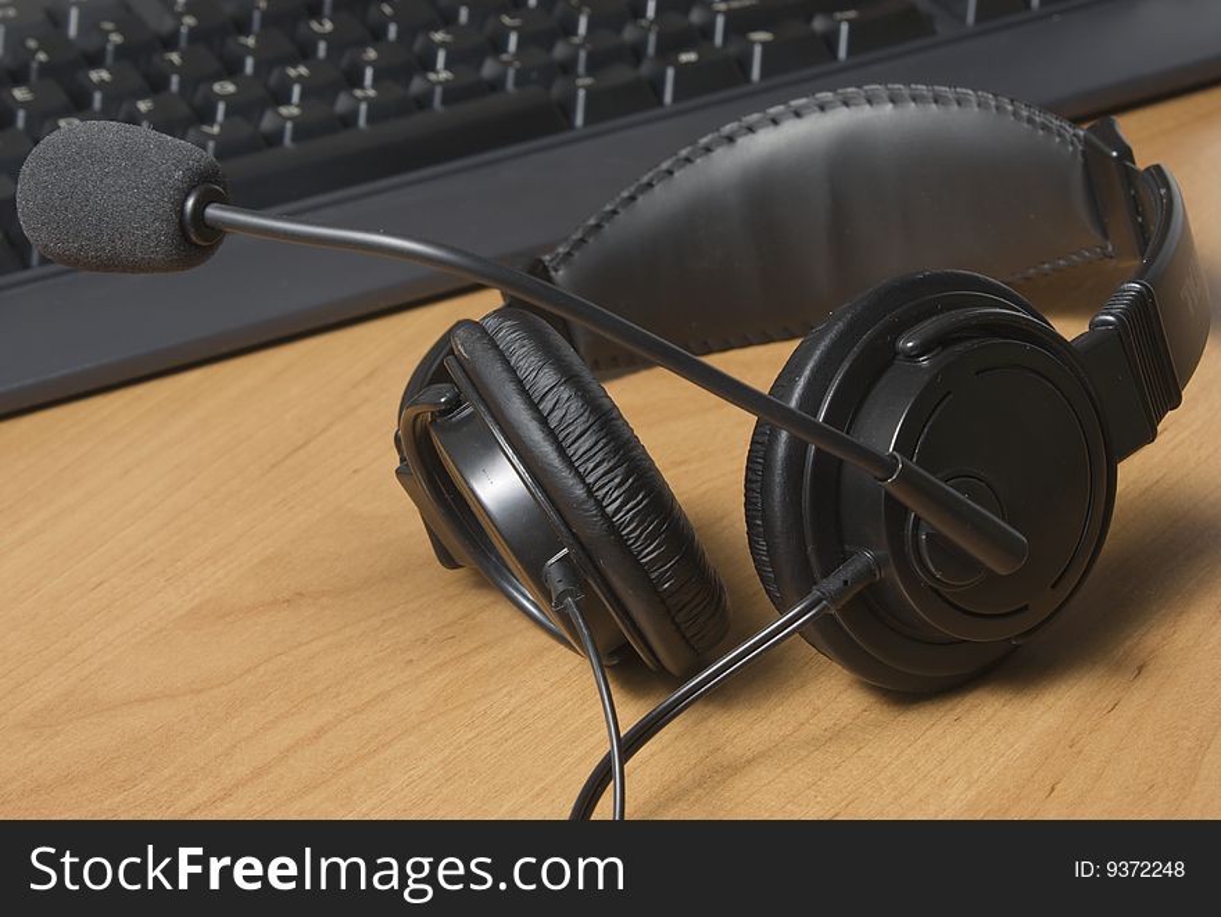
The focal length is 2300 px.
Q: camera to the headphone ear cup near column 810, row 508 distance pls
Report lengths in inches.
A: 17.5 in
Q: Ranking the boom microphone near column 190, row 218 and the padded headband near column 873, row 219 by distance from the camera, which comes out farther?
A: the padded headband
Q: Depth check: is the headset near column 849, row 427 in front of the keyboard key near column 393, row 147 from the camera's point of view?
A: yes
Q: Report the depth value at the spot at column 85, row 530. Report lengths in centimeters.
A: 55.3 cm
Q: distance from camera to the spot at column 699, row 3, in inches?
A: 27.3 in
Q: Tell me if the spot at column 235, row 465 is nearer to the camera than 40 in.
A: yes
